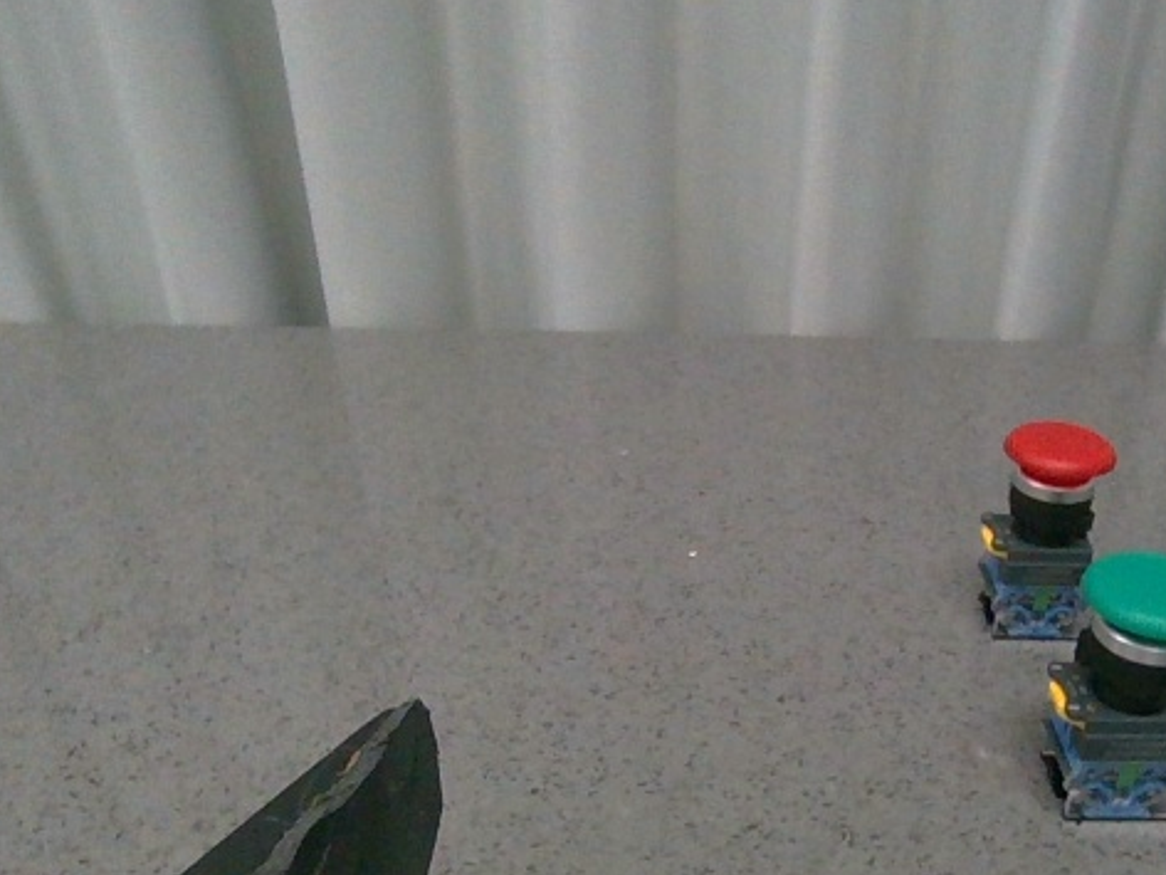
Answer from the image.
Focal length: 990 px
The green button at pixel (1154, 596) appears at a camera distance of 26.1 centimeters.
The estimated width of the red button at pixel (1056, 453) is 3.6 centimeters.
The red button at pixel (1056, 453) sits 33.8 centimeters from the camera.
